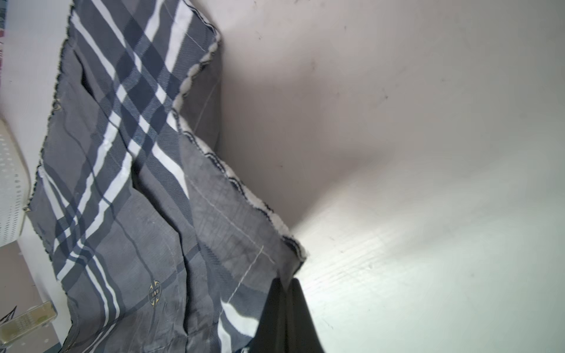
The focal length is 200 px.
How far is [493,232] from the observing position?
0.105m

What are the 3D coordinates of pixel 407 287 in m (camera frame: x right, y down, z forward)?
(0.081, 0.068, 0.128)

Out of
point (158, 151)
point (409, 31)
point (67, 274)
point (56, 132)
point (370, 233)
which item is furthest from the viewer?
point (67, 274)

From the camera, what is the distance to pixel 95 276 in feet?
1.095

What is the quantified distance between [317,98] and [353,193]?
0.064 metres

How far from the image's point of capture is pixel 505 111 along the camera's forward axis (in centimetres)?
9.6

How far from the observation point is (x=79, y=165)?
0.971 feet

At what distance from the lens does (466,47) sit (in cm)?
9.9

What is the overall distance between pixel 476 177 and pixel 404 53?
7.3 centimetres

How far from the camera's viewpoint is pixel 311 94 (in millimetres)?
135

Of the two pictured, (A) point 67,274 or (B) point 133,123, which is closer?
(B) point 133,123

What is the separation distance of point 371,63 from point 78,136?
1.252 ft

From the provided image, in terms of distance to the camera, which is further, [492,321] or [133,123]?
[133,123]

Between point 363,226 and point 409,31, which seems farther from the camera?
point 363,226

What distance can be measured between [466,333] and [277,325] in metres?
0.131

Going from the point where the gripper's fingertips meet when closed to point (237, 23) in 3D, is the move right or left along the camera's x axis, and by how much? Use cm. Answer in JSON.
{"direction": "left", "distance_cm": 3.4}

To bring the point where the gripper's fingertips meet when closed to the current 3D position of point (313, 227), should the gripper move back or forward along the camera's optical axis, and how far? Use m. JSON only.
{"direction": "forward", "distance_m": 0.055}

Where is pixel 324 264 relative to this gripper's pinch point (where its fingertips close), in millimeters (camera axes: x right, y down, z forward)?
(32, 13, 56)

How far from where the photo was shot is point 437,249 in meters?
0.118

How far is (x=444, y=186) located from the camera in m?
0.111

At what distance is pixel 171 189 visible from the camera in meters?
0.210

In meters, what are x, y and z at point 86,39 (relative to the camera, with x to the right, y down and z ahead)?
(-0.235, -0.153, 0.238)

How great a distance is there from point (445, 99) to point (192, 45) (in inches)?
7.38

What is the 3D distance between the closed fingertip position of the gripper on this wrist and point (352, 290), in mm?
76

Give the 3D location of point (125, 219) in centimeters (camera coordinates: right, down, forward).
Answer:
(-20.2, 5.3, 25.5)

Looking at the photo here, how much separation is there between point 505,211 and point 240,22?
199 millimetres

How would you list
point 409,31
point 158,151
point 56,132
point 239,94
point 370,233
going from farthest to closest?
point 56,132 > point 158,151 > point 239,94 > point 370,233 > point 409,31
